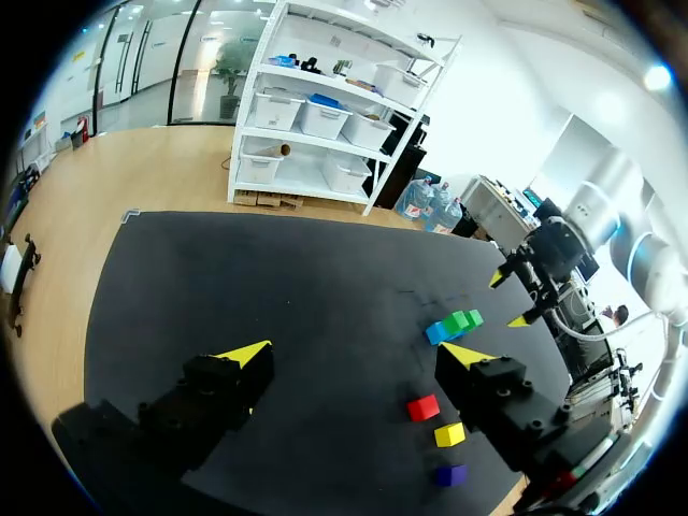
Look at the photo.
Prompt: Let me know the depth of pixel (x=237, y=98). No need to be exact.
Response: That's 79 in.

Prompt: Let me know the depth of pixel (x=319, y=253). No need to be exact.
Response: That's 16 in.

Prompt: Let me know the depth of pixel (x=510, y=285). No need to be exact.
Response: That's 26 in.

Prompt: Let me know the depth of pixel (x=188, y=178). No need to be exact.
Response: That's 54 in.

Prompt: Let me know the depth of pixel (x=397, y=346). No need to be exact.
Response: That's 13 in.

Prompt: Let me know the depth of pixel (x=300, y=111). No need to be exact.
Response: That's 48 in.

